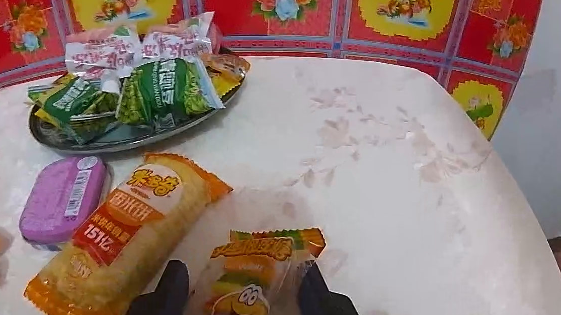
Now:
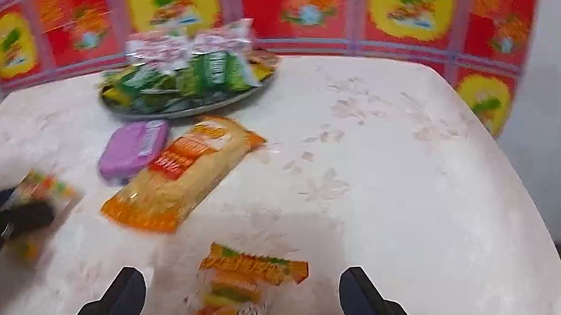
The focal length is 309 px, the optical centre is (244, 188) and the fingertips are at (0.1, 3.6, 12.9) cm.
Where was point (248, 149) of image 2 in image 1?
[208, 203]
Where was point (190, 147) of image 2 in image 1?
[129, 209]
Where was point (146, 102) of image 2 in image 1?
[77, 130]
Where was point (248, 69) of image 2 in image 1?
[207, 82]
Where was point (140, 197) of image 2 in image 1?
[67, 284]
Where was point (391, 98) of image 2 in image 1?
[387, 117]
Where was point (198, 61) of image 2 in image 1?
[144, 73]
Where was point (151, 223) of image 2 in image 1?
out of view
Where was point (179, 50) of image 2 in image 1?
[127, 53]
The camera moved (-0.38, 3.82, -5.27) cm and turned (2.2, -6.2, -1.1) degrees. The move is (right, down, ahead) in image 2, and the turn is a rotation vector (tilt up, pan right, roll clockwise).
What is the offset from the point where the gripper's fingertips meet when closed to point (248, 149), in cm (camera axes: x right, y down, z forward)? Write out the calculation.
Same point in image 1: (208, 203)
Lens distortion: small
With the camera's turn undone = (208, 203) rotated by (-2.2, 6.2, 1.1) degrees = (241, 214)
Parallax in y = 214 - 149 = 65 px
Pixels from centre = 214 - 188 = 26 px
Depth = (focal length * move down - pixels from centre * move ahead) / parallax = (309 * 3.82 - 26 * (-5.27)) / 65 = (1180.38 - (-137.02)) / 65 = 1317.4 / 65 = 20.3 cm
Right of the camera = (x - centre x) * depth / focal length = (248 - 244) * 20.3 / 309 = 0.3 cm
Down from the camera = (y - centre y) * depth / focal length = (149 - 188) * 20.3 / 309 = -2.6 cm
From the fingertips = (right, down, depth) - fingertips = (0.3, -2.6, 20.3) - (0.1, 3.6, 12.9) = (0.2, -6.2, 7.4) cm
Between the fingers? no
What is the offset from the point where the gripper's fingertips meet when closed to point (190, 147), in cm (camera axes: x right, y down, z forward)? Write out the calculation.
Same point in image 1: (129, 209)
Lens distortion: small
With the camera's turn undone = (129, 209) rotated by (-2.2, 6.2, 1.1) degrees = (165, 218)
Parallax in y = 218 - 147 = 71 px
Pixels from centre = 218 - 188 = 30 px
Depth = (focal length * move down - pixels from centre * move ahead) / parallax = (309 * 3.82 - 30 * (-5.27)) / 71 = (1180.38 - (-158.1)) / 71 = 1338.48 / 71 = 18.9 cm
Right of the camera = (x - centre x) * depth / focal length = (190 - 244) * 18.9 / 309 = -3.3 cm
Down from the camera = (y - centre y) * depth / focal length = (147 - 188) * 18.9 / 309 = -2.5 cm
From the fingertips = (right, down, depth) - fingertips = (-3.3, -2.5, 18.9) - (0.1, 3.6, 12.9) = (-3.4, -6.1, 6.0) cm
Between the fingers? no
